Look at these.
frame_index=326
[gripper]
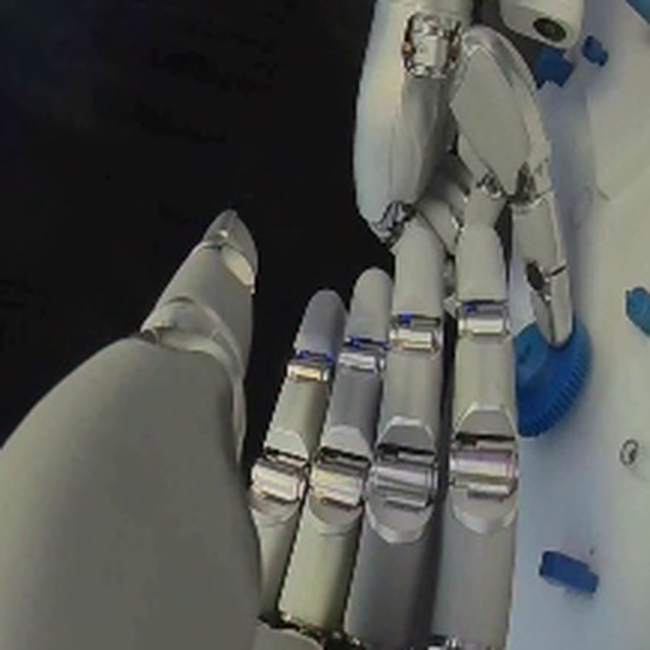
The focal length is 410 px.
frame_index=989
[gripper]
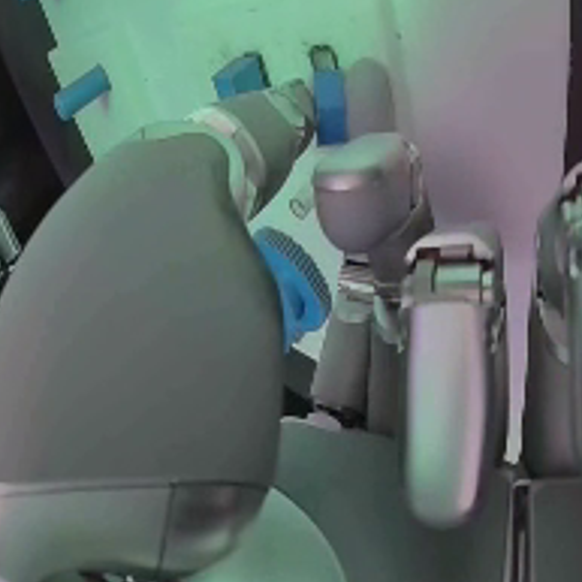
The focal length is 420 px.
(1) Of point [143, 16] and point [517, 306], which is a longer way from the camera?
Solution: Point [143, 16]
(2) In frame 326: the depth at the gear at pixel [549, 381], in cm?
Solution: ~21.9 centimetres
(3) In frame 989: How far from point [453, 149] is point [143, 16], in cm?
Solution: ~17.4 centimetres
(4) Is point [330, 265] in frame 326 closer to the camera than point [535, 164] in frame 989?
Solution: Nope
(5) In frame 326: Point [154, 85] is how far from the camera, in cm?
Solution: ~69.5 centimetres
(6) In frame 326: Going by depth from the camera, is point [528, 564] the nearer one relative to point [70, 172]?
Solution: Yep
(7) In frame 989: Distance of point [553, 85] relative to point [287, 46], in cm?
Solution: ~9.1 centimetres
